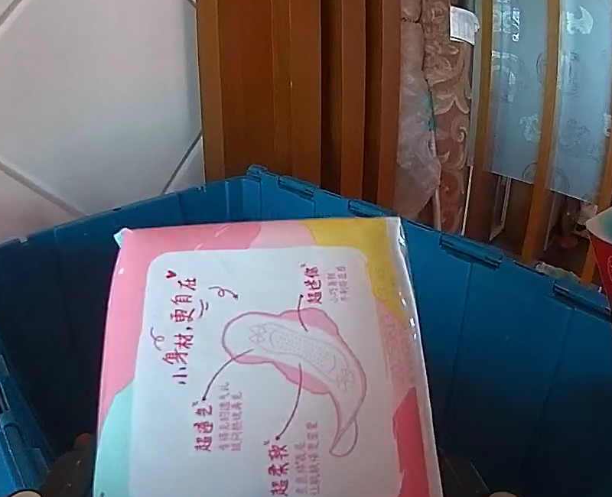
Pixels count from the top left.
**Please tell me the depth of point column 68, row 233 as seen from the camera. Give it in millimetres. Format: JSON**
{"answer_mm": 477}

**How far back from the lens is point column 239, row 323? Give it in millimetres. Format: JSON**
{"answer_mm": 90}

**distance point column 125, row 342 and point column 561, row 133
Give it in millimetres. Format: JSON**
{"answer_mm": 1468}

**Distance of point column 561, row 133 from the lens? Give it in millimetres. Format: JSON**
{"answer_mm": 1250}

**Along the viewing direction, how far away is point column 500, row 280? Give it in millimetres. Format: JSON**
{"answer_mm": 387}

